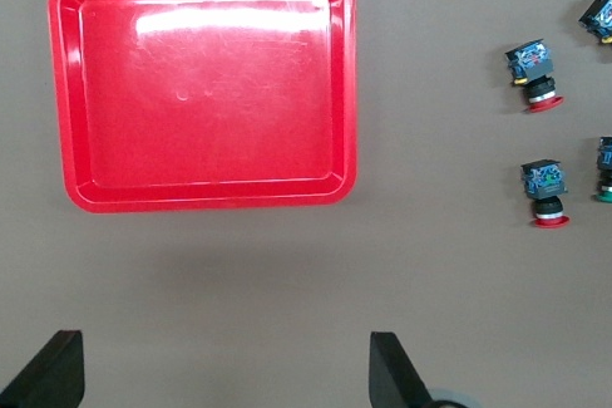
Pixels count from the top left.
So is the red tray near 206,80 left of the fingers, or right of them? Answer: left
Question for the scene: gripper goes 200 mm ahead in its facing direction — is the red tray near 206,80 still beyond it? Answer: yes
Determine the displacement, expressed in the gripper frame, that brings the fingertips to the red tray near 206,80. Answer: left: 50 mm / up: 116 mm / forward: 406 mm
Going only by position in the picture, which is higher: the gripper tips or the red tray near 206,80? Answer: the red tray near 206,80
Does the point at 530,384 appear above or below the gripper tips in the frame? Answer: below
